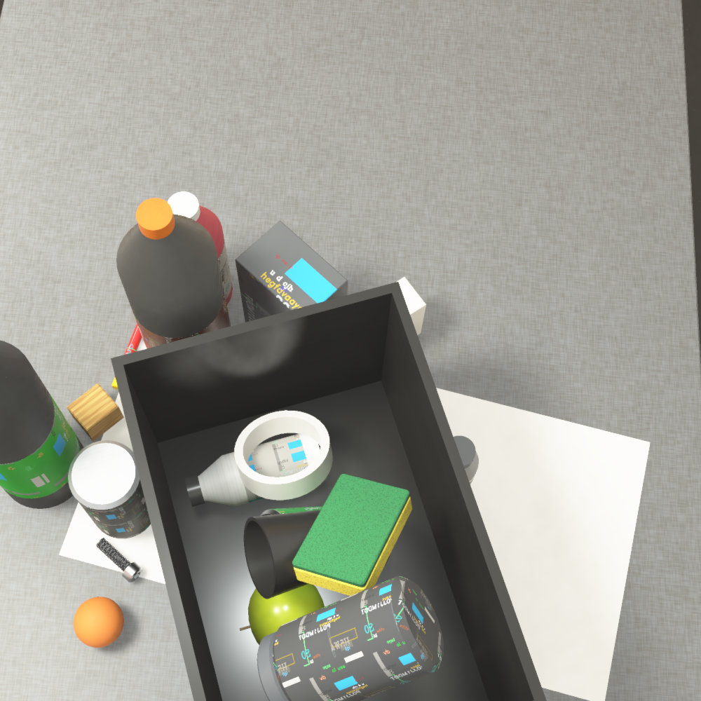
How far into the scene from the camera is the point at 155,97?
135.9 cm

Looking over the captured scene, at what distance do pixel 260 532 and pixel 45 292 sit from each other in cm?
41.6

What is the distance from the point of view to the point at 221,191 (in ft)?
4.31

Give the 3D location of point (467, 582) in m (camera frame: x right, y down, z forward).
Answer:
(0.105, 0.209, 1.043)

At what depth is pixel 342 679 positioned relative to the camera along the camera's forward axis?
0.89m

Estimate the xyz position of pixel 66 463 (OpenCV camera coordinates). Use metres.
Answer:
(-0.272, 0.108, 1.109)

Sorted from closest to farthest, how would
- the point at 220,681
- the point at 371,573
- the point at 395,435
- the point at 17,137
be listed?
the point at 371,573, the point at 220,681, the point at 395,435, the point at 17,137

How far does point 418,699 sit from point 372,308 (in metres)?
0.38

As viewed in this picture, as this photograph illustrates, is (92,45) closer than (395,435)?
No

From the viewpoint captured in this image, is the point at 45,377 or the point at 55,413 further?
the point at 45,377

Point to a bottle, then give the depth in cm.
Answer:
(171, 275), 98.5 cm

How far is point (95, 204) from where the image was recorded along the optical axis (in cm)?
130.3

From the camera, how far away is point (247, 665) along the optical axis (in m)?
1.11

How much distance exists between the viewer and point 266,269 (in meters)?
1.10

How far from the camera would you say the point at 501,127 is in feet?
4.44

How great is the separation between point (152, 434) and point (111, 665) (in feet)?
0.73

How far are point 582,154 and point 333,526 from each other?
23.41 inches

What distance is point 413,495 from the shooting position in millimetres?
1177

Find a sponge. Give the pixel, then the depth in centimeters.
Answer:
(352, 535), 96.6 centimeters
